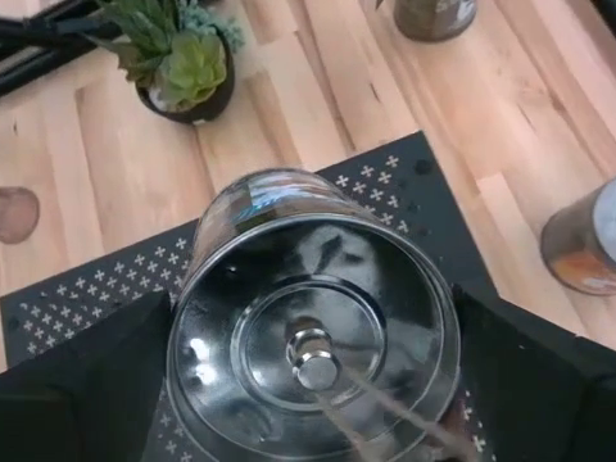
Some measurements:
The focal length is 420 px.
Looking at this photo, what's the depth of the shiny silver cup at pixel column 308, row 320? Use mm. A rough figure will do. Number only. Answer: 103
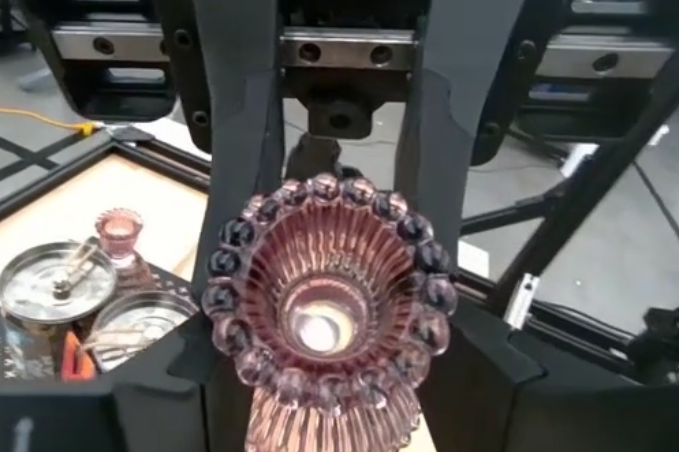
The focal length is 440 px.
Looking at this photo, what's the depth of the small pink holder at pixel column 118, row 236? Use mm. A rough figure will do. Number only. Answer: 340
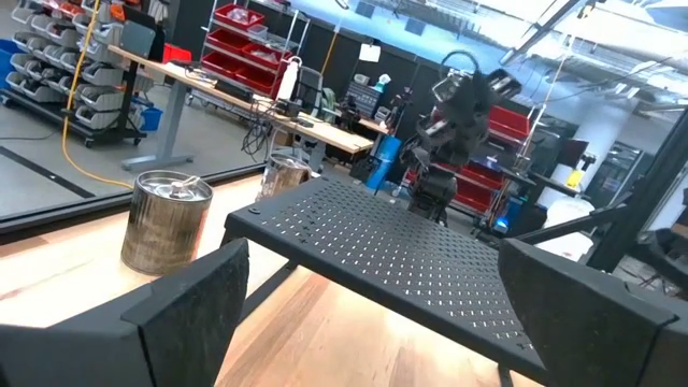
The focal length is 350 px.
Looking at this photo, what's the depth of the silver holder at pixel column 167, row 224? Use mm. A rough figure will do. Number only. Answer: 347
